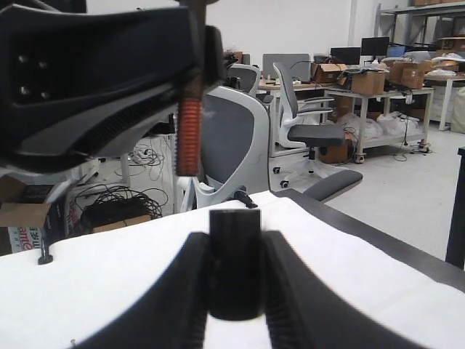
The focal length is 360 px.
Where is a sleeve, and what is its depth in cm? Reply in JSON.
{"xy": [234, 222], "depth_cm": 10.8}
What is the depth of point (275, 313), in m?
0.09
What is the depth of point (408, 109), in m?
4.08
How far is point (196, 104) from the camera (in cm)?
12.7
